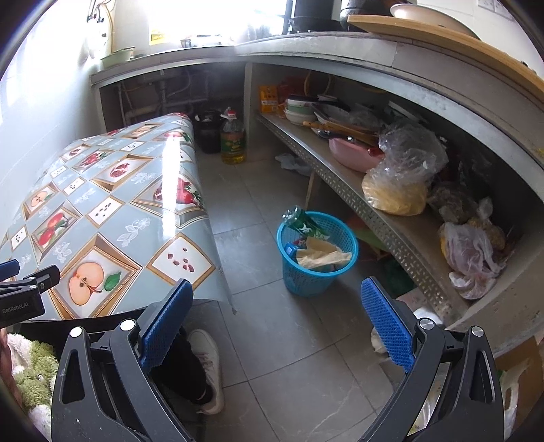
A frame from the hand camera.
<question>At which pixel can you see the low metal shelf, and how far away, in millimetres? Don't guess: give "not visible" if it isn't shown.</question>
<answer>(391, 235), 466 mm</answer>
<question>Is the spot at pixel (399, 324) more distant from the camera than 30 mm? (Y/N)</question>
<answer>Y</answer>
